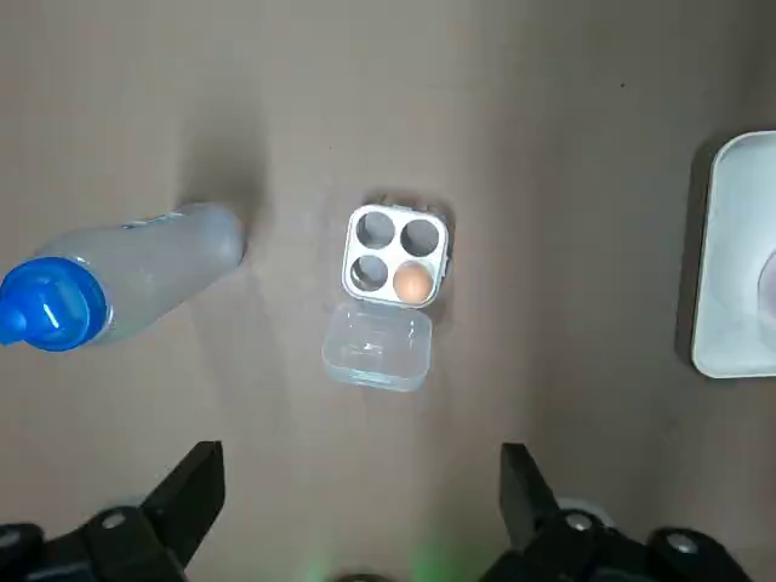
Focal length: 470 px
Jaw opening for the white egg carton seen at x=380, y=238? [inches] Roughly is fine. 4 in
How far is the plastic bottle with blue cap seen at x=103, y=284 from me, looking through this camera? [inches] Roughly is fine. 12 in
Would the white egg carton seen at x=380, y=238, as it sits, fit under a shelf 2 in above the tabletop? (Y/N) Y
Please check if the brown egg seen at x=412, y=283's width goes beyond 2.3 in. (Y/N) N
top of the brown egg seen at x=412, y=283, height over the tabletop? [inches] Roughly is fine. 2 in
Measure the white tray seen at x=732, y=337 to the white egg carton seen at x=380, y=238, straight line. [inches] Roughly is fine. 16 in
